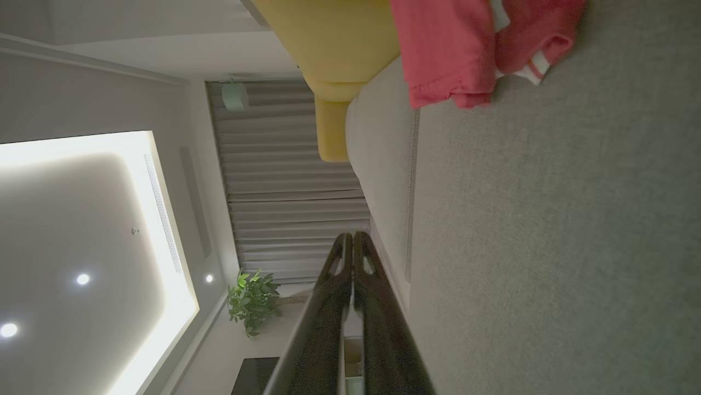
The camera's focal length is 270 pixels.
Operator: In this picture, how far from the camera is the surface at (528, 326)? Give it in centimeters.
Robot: 15.6 cm
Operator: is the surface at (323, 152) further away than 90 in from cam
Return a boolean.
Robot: true
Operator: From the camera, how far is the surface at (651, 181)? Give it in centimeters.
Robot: 9.3 cm
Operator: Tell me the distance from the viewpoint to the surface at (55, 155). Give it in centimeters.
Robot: 173.4 cm
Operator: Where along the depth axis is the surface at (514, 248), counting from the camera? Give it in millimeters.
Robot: 165 mm
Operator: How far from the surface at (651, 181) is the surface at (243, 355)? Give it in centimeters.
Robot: 351.7 cm
